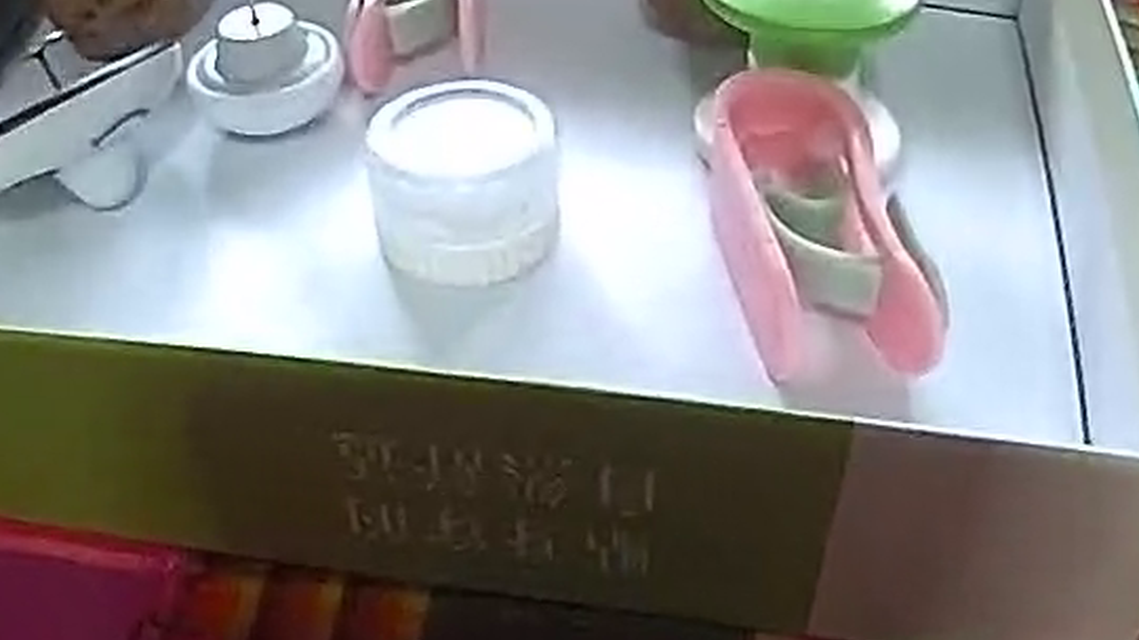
Question: In a horizontally flipped copy of this image, which side of the pink clip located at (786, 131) would the round translucent white cap located at (457, 158) be on, right or left?
[A] left [B] right
Answer: [B]

Question: If this photo were rotated a quarter turn clockwise, would the pink clip end up above or below the round translucent white cap located at (457, 158)?
[A] above [B] below
Answer: [B]

